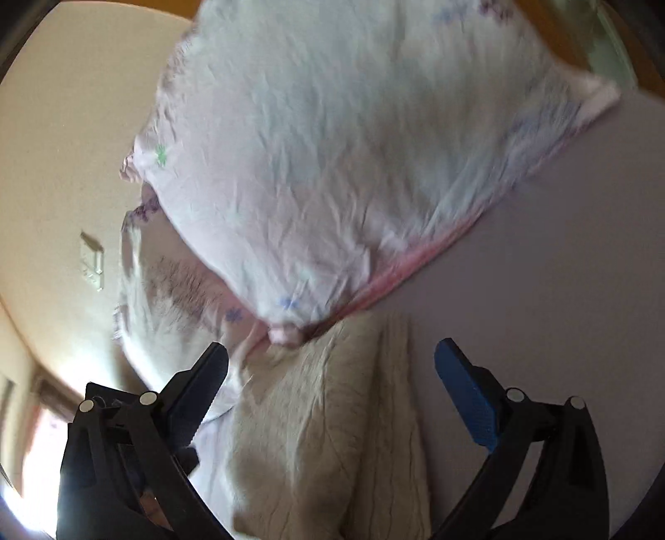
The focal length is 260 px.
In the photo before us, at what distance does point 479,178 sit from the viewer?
0.497 ft

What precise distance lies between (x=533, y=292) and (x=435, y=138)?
110 millimetres

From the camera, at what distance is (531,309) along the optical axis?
0.369 ft

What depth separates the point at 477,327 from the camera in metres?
0.14

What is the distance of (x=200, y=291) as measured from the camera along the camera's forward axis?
308 millimetres

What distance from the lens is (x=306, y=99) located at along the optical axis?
0.12m

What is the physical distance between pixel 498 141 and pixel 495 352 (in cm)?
13.4

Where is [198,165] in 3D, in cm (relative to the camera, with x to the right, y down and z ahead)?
(-10.3, -8.0, 16.7)

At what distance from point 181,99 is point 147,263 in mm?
237

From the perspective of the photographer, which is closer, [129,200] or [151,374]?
[129,200]

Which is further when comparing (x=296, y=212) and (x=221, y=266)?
(x=221, y=266)

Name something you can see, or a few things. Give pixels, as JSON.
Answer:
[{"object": "cream ribbed cloth", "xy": [324, 436]}]

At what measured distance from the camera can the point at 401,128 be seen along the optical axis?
12.8 centimetres

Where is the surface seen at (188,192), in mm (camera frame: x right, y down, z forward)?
(-122, -67, 189)

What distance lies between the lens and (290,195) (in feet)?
0.54

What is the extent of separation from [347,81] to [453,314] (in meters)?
0.16

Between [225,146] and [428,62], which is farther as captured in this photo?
[225,146]

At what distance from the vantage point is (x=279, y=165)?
0.500 ft
